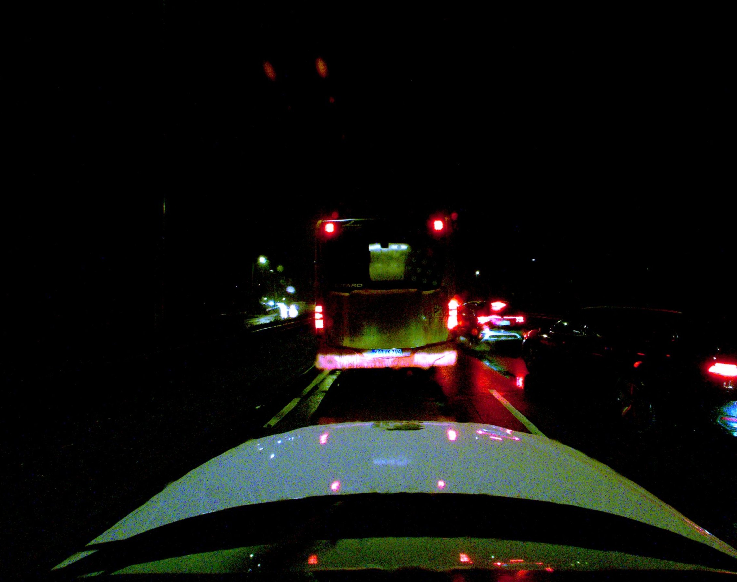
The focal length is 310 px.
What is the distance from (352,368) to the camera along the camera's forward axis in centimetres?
550

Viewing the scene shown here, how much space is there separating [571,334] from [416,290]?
8.65ft

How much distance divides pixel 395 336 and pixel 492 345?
5.57 meters

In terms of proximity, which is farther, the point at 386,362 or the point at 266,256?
the point at 266,256

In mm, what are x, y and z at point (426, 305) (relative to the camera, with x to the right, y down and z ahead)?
(1018, 252, 5418)

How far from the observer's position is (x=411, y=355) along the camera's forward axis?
5.41m

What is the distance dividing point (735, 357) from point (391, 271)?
423 centimetres

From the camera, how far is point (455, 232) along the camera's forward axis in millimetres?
5518

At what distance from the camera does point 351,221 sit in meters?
5.60

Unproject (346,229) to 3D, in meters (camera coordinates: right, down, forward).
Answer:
(-0.37, -1.06, 5.61)

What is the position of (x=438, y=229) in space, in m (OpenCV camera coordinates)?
(1.22, -1.06, 5.43)

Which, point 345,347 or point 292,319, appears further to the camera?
point 292,319

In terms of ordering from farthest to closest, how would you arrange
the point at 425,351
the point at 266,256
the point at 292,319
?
the point at 266,256 → the point at 292,319 → the point at 425,351

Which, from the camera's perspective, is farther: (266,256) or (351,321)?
(266,256)

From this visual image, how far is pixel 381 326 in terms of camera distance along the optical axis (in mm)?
5470

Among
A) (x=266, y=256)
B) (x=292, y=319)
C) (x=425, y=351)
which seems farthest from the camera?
(x=266, y=256)

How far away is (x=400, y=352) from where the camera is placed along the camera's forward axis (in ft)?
17.9

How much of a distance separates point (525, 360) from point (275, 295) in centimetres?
5982

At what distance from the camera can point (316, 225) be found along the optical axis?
5.67m

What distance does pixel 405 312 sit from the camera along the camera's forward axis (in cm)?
544

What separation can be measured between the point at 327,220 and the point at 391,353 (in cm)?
258

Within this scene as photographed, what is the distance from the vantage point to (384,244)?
5.55m

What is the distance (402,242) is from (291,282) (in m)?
59.6
